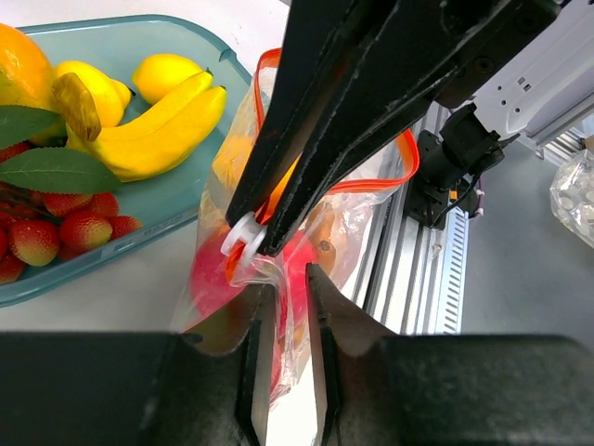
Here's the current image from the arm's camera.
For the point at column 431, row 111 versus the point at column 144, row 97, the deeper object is the point at column 431, row 111.
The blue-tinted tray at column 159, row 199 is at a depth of 40.6 cm.
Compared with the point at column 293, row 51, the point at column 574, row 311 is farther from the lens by 49.7 cm.
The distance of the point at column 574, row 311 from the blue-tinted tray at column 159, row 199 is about 64.9 cm.
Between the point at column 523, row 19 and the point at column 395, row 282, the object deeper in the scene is the point at column 395, row 282.
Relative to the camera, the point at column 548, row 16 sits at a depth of 8.5 cm.
